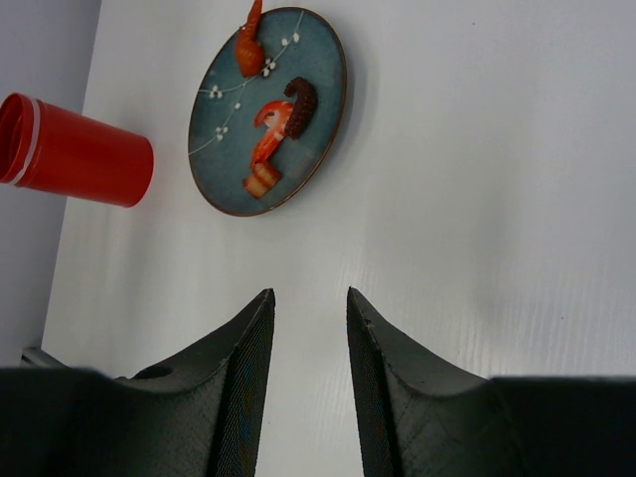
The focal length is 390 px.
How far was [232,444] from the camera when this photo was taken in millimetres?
73

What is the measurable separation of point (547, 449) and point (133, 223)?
1.906 feet

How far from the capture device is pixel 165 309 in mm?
476

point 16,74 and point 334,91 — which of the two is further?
point 16,74

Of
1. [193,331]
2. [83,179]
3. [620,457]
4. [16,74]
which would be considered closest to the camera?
[620,457]

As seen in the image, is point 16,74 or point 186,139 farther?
point 16,74

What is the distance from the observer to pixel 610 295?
0.747 ft

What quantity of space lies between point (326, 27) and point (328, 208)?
161 millimetres

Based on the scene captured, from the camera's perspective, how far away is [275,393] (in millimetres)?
362

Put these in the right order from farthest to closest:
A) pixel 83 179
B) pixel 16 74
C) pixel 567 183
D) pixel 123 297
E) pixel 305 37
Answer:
pixel 16 74 → pixel 123 297 → pixel 83 179 → pixel 305 37 → pixel 567 183

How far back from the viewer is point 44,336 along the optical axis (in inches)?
26.24

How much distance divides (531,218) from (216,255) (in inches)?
12.24

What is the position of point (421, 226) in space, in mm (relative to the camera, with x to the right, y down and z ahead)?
(80, -12, 300)

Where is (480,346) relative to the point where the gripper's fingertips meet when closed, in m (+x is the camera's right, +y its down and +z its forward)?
(0.115, 0.052, 0.117)

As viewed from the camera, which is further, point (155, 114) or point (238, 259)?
point (155, 114)

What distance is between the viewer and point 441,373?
0.074m

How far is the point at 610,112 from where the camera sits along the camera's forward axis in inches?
9.35

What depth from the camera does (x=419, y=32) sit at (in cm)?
31.9

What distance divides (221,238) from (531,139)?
311mm

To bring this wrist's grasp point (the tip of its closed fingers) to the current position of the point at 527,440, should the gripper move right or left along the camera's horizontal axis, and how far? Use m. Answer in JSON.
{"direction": "right", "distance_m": 0.020}

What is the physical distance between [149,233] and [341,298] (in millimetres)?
309

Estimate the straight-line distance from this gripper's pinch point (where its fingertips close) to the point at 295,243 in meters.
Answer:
0.222

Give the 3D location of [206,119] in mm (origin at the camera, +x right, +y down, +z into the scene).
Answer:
(-127, -139, 443)

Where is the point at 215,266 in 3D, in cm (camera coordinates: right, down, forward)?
(-11.4, 2.8, 43.2)

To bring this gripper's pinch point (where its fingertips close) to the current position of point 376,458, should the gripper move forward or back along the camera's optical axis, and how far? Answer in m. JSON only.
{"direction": "back", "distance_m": 0.072}

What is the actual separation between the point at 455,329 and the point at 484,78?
7.28 inches

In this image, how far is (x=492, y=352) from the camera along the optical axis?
261mm
